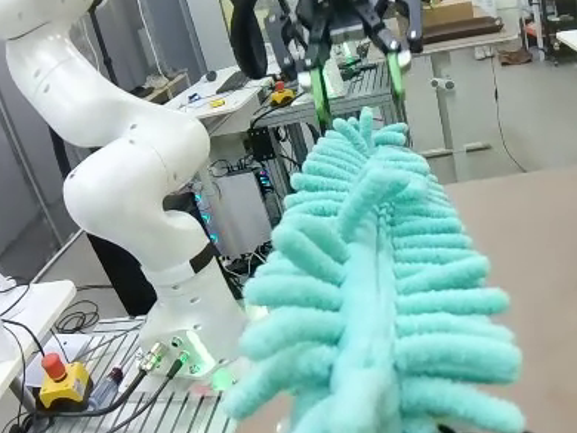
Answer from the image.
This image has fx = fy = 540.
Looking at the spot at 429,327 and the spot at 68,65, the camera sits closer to the spot at 429,327.
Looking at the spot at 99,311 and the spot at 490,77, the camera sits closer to the spot at 99,311.
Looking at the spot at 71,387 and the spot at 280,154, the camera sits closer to the spot at 71,387.
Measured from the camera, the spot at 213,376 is 828 mm away.
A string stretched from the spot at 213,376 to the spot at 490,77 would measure 4283 mm.
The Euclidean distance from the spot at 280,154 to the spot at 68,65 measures 1740 mm.
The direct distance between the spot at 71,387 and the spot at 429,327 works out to 885 mm.
